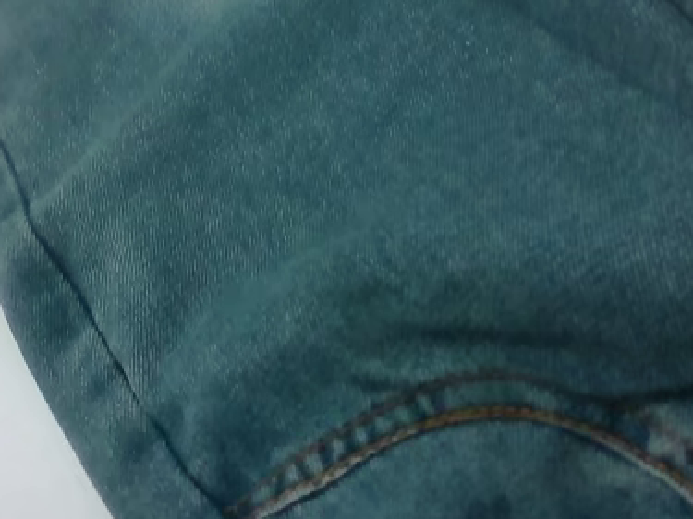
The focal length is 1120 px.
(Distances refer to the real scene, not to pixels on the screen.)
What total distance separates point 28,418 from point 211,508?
0.208ft

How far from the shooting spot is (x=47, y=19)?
0.328 m

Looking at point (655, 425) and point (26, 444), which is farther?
point (26, 444)

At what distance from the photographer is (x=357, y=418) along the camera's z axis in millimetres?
250

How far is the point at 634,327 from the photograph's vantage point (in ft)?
0.757

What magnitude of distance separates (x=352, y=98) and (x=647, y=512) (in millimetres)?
117

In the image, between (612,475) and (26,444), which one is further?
(26,444)

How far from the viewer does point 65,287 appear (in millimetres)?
294

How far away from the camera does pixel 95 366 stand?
0.282 meters

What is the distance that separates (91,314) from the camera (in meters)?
0.288

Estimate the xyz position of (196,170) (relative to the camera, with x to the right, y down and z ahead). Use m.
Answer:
(-0.038, -0.023, 0.282)

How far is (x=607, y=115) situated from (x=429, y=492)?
0.091m

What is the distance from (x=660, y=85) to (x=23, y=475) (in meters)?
0.180

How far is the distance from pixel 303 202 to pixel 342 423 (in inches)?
2.15

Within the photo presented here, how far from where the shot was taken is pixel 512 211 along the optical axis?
24.7 cm

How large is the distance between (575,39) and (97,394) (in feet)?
0.471

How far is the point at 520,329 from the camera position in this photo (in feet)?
0.789

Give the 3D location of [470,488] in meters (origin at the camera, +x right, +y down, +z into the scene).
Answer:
(0.026, 0.048, 0.236)

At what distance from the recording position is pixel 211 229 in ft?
0.903

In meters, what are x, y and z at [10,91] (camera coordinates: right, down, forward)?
(-0.099, -0.050, 0.326)
